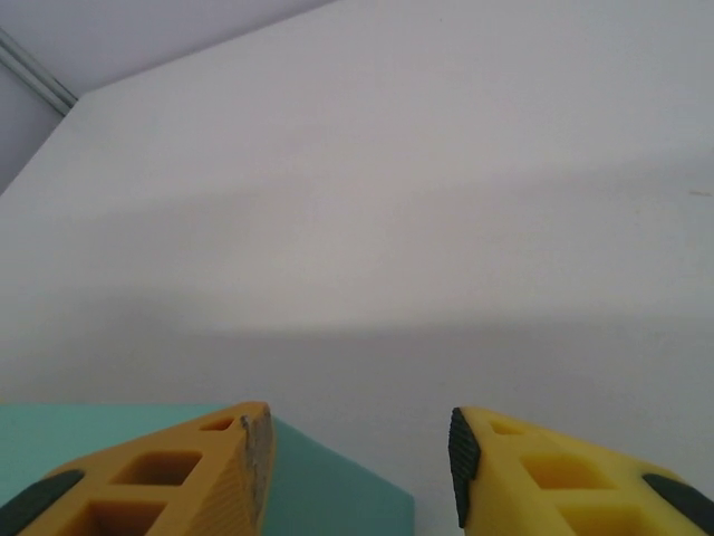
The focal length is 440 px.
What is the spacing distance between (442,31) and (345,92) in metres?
0.09

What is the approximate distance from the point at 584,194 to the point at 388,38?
23.3 cm

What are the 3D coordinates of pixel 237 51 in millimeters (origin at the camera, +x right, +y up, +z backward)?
(-136, 239, -480)

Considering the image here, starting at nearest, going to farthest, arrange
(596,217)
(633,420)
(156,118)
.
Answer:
(633,420), (596,217), (156,118)

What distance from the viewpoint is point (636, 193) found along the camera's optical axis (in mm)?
194

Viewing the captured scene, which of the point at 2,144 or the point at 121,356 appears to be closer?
the point at 121,356

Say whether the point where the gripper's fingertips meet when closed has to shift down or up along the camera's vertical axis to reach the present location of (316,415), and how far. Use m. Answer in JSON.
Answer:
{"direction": "down", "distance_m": 0.033}

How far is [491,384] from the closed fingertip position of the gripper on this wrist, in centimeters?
9.7

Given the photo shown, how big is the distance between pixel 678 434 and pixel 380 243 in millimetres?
151

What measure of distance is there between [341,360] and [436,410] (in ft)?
0.17

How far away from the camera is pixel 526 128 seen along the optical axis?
9.53 inches

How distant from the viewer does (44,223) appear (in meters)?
0.45

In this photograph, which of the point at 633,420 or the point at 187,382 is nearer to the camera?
the point at 633,420

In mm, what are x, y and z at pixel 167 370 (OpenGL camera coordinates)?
(-113, -61, -255)

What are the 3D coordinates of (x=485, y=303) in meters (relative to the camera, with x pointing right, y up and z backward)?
(0.057, -0.016, -0.195)

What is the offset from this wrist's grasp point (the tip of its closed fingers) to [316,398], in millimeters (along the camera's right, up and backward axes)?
(-21, -26, -111)

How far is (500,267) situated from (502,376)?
5.2cm

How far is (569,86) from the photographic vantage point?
0.25 m

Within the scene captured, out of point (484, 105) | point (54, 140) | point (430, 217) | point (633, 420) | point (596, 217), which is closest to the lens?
point (633, 420)

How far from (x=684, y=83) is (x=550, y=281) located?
0.13 meters

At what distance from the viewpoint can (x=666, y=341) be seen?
0.16 m

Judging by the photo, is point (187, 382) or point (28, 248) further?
point (28, 248)

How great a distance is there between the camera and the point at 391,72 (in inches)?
12.98

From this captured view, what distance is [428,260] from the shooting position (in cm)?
22.1

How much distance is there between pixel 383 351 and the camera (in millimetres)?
204

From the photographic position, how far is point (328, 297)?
234 millimetres

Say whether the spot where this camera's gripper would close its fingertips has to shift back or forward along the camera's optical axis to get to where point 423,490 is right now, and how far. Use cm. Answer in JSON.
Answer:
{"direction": "forward", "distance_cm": 7.1}
